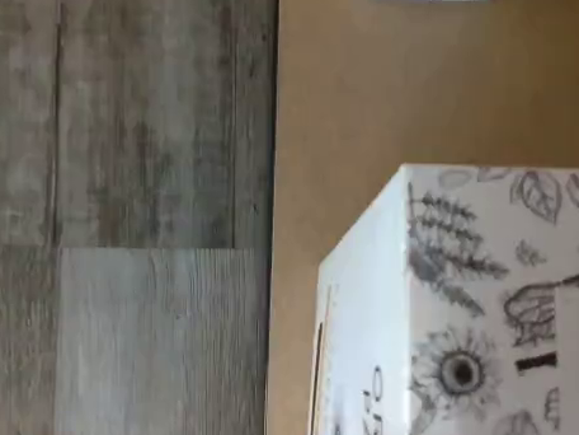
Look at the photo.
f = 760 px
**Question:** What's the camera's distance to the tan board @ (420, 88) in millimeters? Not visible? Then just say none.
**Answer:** 323 mm

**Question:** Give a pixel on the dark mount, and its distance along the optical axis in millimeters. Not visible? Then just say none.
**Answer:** none

